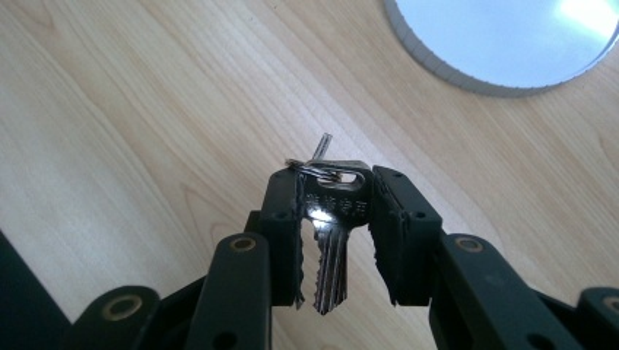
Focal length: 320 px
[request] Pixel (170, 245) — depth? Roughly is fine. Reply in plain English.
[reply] The estimated depth of pixel (170, 245) from the camera is 8 in.
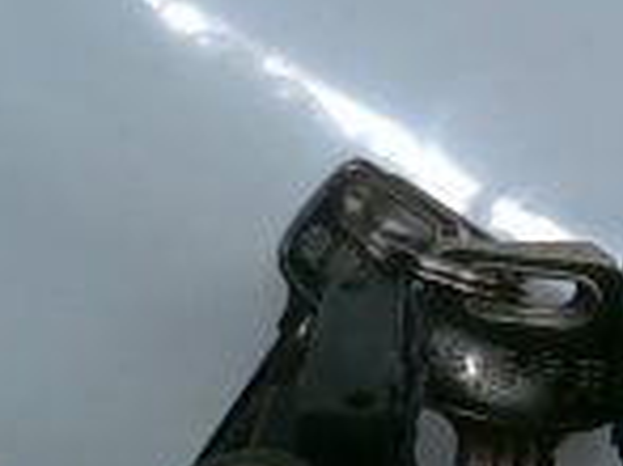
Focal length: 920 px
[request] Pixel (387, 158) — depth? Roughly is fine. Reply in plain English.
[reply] The estimated depth of pixel (387, 158) from the camera is 5 in.
